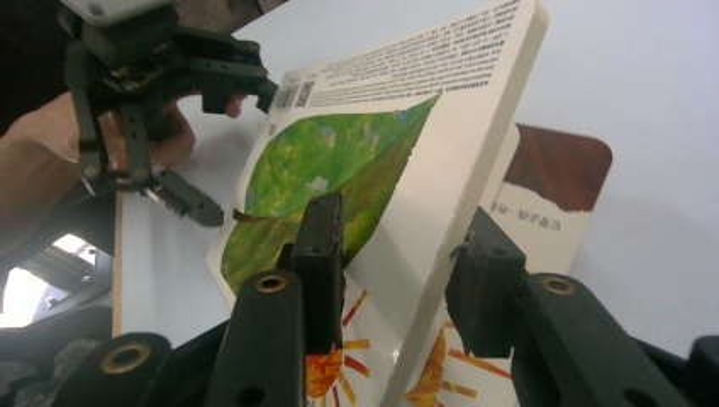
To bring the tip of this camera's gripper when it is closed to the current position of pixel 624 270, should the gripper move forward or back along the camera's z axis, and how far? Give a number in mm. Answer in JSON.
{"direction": "forward", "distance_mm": 50}

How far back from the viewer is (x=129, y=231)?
0.294 meters

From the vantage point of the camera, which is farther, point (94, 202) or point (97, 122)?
point (94, 202)

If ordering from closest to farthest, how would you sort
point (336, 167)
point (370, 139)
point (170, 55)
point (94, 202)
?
1. point (370, 139)
2. point (336, 167)
3. point (170, 55)
4. point (94, 202)

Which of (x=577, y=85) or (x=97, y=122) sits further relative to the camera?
(x=577, y=85)

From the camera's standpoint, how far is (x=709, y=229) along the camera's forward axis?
0.161 metres

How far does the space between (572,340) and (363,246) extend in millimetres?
57

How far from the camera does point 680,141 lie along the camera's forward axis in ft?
0.625

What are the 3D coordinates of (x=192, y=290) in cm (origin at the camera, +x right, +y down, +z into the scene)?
(-10.6, 5.6, 23.5)

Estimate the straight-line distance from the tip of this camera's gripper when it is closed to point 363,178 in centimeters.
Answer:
2.1

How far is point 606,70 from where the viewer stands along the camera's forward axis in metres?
0.236

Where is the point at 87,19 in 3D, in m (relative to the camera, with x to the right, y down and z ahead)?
(-0.132, -0.089, 0.177)

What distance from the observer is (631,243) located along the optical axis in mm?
168

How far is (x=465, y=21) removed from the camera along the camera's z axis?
105mm

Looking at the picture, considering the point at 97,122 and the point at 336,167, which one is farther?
the point at 97,122

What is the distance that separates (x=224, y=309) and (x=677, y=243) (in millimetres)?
232

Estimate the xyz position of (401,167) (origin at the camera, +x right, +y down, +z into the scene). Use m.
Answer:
(0.012, -0.010, 0.103)

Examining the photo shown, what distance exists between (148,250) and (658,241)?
31.2 centimetres

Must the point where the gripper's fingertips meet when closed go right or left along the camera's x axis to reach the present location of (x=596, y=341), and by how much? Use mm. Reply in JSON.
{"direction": "right", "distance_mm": 26}

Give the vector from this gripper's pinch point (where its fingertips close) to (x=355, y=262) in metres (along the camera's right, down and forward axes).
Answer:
(-0.010, 0.010, -0.011)

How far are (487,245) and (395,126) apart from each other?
0.194 ft

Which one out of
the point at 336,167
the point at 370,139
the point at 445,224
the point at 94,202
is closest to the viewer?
the point at 445,224

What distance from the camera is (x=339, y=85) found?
18.7cm

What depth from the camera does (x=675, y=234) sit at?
16.4 centimetres

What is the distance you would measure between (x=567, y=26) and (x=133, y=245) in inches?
14.56

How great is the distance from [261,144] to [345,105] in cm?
9.3

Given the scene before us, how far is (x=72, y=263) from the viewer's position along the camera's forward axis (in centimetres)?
133.9
